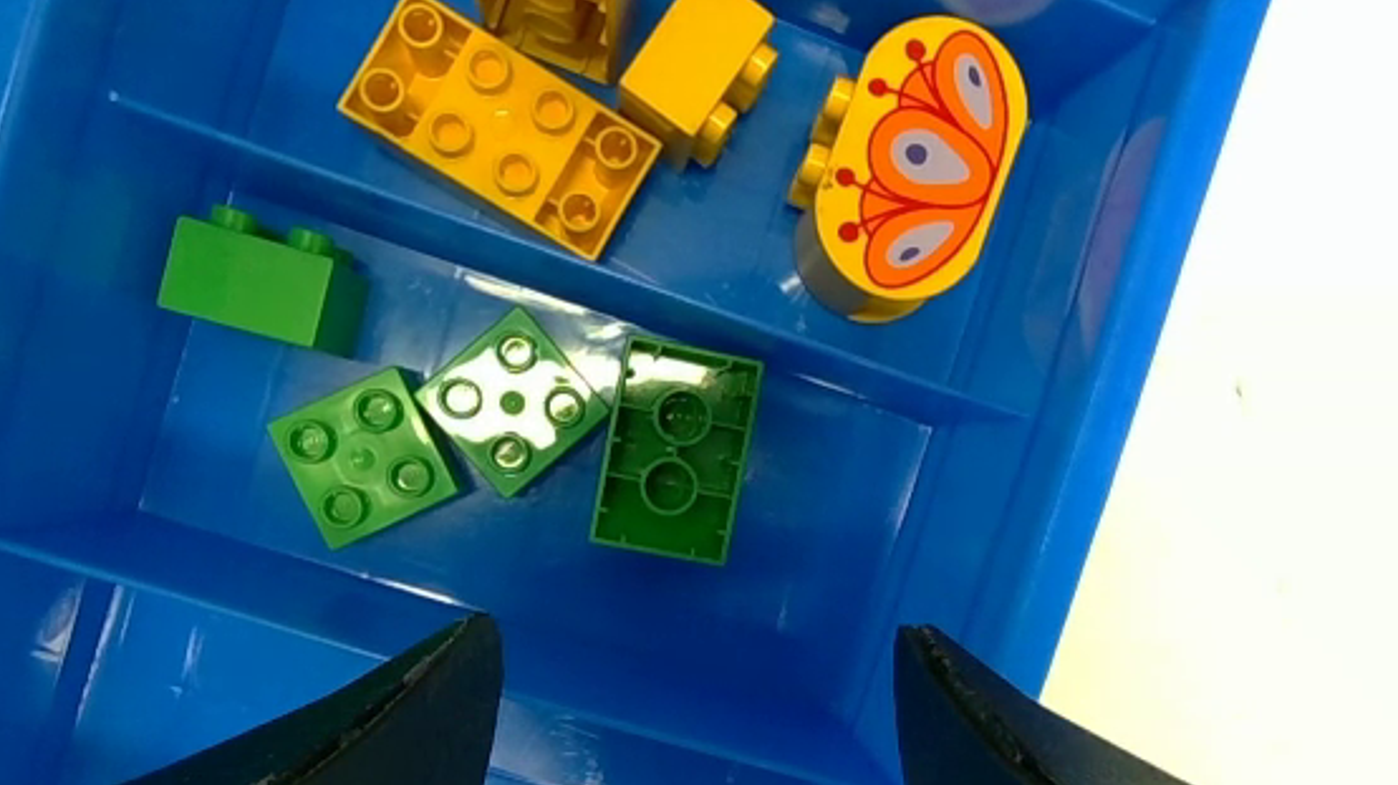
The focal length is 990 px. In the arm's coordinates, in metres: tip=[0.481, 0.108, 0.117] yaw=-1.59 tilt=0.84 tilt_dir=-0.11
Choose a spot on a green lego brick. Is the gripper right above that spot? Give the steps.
Green lego brick: pixel (690, 402)
Where the gripper would land: (670, 576)
Offset right in the image ~ 0.003 m
Offset up in the image ~ 0.042 m
Image right, in the arm's axes = (cos(yaw), sin(yaw)) = (cos(-1.59), sin(-1.59)) = (-0.019, -1.000)
Image up, in the arm's axes = (-sin(yaw), cos(yaw)) = (1.000, -0.019)
Move = offset right * image right + offset up * image up = 0.003 * (-0.019, -1.000) + 0.042 * (1.000, -0.019) = (0.042, -0.004) m
Target = tip + move = (0.481, 0.108) + (0.042, -0.004) = (0.523, 0.104) m
Length of the move = sqrt(0.042**2 + (-0.004)**2) = 0.042 m
Lined up (within 0.02 m)? 0.042 >= 0.02, so no
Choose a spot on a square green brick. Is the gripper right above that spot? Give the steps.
Square green brick: pixel (364, 460)
Where the gripper would land: (670, 576)
Offset right in the image ~ -0.069 m
Offset up in the image ~ 0.027 m
Image right, in the arm's axes = (cos(yaw), sin(yaw)) = (cos(-1.59), sin(-1.59)) = (-0.019, -1.000)
Image up, in the arm's axes = (-sin(yaw), cos(yaw)) = (1.000, -0.019)
Move = offset right * image right + offset up * image up = -0.069 * (-0.019, -1.000) + 0.027 * (1.000, -0.019) = (0.028, 0.068) m
Target = tip + move = (0.481, 0.108) + (0.028, 0.068) = (0.509, 0.176) m
Length of the move = sqrt(0.028**2 + 0.068**2) = 0.074 m
Lined up (within 0.02 m)? 0.074 >= 0.02, so no
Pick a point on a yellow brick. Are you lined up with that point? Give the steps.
Yellow brick: pixel (442, 87)
Where the gripper would land: (670, 576)
Offset right in the image ~ -0.051 m
Offset up in the image ~ 0.108 m
Image right, in the arm's axes = (cos(yaw), sin(yaw)) = (cos(-1.59), sin(-1.59)) = (-0.019, -1.000)
Image up, in the arm's axes = (-sin(yaw), cos(yaw)) = (1.000, -0.019)
Move = offset right * image right + offset up * image up = -0.051 * (-0.019, -1.000) + 0.108 * (1.000, -0.019) = (0.109, 0.049) m
Target = tip + move = (0.481, 0.108) + (0.109, 0.049) = (0.590, 0.157) m
Length of the move = sqrt(0.109**2 + 0.049**2) = 0.120 m
Lined up (within 0.02 m)? 0.120 >= 0.02, so no
